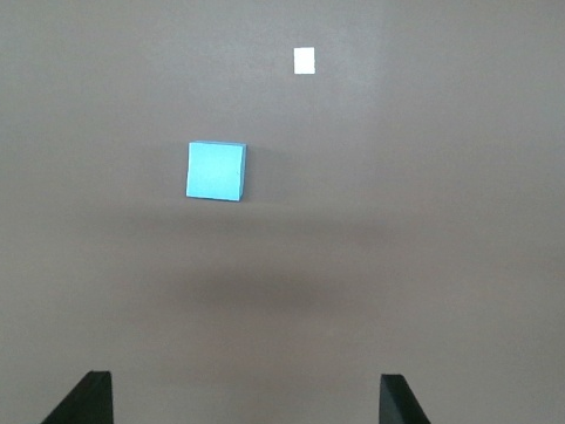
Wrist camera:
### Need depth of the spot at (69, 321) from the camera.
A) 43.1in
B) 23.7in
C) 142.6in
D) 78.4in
B

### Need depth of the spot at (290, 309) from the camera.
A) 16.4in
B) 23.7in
B

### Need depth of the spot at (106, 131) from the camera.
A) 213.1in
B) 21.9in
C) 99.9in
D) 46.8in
B

